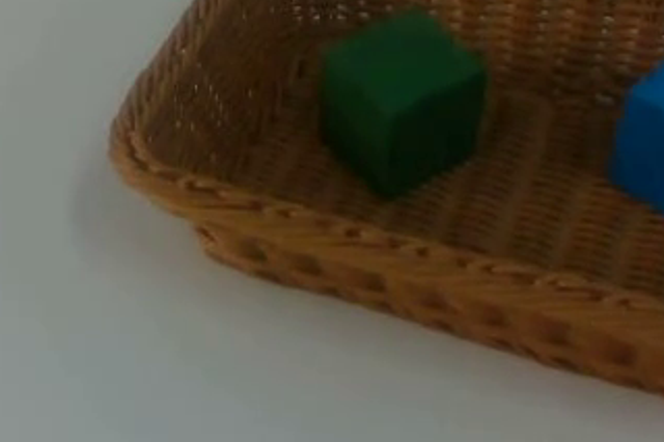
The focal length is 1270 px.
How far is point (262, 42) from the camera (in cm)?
56.9
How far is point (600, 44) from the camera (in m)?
0.55
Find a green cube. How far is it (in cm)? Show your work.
Pixel: (403, 88)
Endpoints: (325, 142), (477, 60)
Size in pixels = √((477 - 325)² + (142 - 60)²) = 173 px
True size ≈ 7.2 cm
Depth = focal length × true size / size in pixels = 1270 × 7.2 / 173 = 52.9 cm
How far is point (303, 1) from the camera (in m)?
0.59
